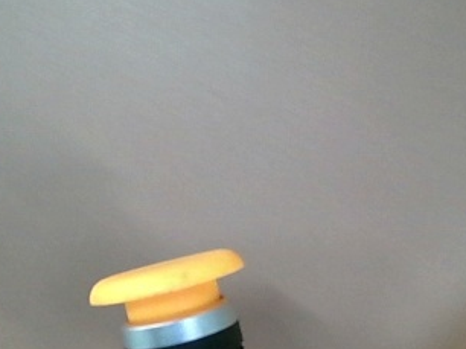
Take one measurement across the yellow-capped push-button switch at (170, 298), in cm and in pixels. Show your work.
Physical span ≈ 1.4 cm
Edges: (161, 262), (176, 319)
Span in the image = √((176 − 161)² + (319 − 262)²) = 59 px
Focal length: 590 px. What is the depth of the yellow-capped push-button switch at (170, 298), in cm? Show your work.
Depth = focal length × physical span / span in the image = 590 × 1.4 / 59 = 14.0 cm
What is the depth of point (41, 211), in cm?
22.5
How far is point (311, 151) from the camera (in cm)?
22.4
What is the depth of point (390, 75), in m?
0.222
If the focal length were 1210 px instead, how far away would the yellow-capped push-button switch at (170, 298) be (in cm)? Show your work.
Depth = focal length × physical span / span in the image = 1210 × 1.4 / 59 = 28.7 cm
